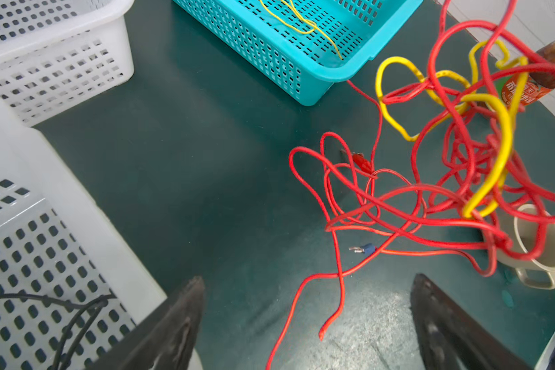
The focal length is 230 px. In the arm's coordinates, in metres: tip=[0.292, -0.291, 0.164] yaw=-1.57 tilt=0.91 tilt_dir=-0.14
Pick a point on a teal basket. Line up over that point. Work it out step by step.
Teal basket: at (360, 2)
Going straight down, the gripper lands at: (277, 280)
Error right in the image ≈ 0.118 m
Error up in the image ≈ 0.388 m
Image right, in the arm's axes = (cos(yaw), sin(yaw)) = (cos(-1.57), sin(-1.57)) = (0.001, -1.000)
Image up, in the arm's axes = (-sin(yaw), cos(yaw)) = (1.000, 0.001)
Move = error right × image right + error up × image up = 0.118 × (0.001, -1.000) + 0.388 × (1.000, 0.001) = (0.388, -0.118) m
New position = tip + move = (0.292, -0.291) + (0.388, -0.118) = (0.680, -0.409) m
Length of the move = √(0.388² + (-0.118)²) = 0.406 m
Lined up before the move (within 0.02 m)? 0.406 ≥ 0.02, so no
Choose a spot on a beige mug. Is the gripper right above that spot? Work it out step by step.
Beige mug: at (550, 263)
Going straight down, the gripper lands at: (277, 280)
Error right in the image ≈ 0.295 m
Error up in the image ≈ 0.013 m
Image right, in the arm's axes = (cos(yaw), sin(yaw)) = (cos(-1.57), sin(-1.57)) = (0.001, -1.000)
Image up, in the arm's axes = (-sin(yaw), cos(yaw)) = (1.000, 0.001)
Move = error right × image right + error up × image up = 0.295 × (0.001, -1.000) + 0.013 × (1.000, 0.001) = (0.013, -0.295) m
New position = tip + move = (0.292, -0.291) + (0.013, -0.295) = (0.305, -0.586) m
Length of the move = √(0.013² + (-0.295)²) = 0.295 m
Lined up (within 0.02 m)? 0.295 ≥ 0.02, so no
